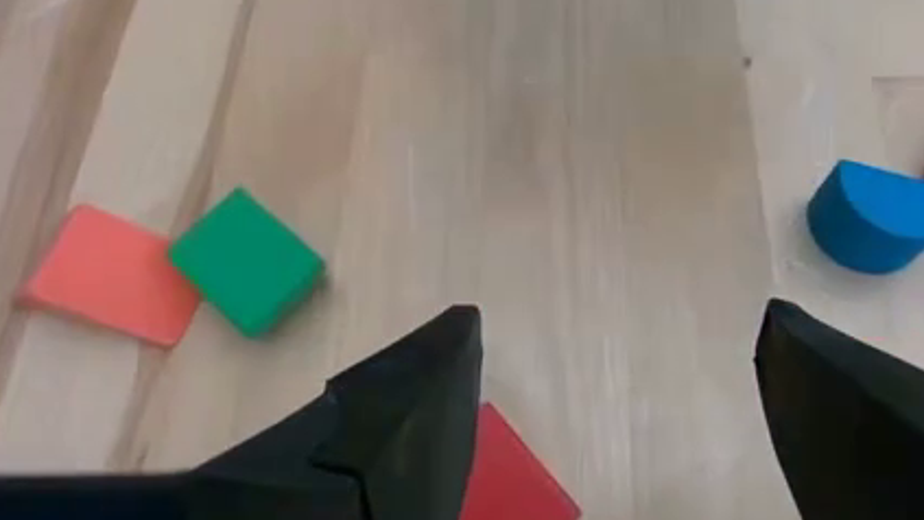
Could you tell me the width of the green block seen at (245, 258) in cm?
Answer:
4
how far the salmon wedge seen at (110, 274) from the red block seen at (505, 501)
Measure in cm.
Answer:
13
